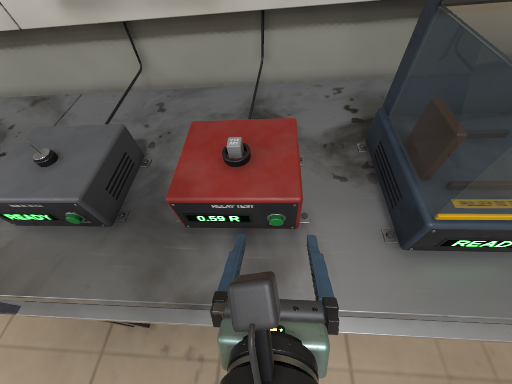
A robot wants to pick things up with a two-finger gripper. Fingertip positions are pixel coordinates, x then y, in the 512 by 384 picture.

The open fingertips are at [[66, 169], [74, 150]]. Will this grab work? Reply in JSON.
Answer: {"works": false, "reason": "misses"}

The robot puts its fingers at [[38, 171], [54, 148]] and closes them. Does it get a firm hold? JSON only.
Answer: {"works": true}

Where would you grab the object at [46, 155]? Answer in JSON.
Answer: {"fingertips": [[32, 168], [61, 150]]}

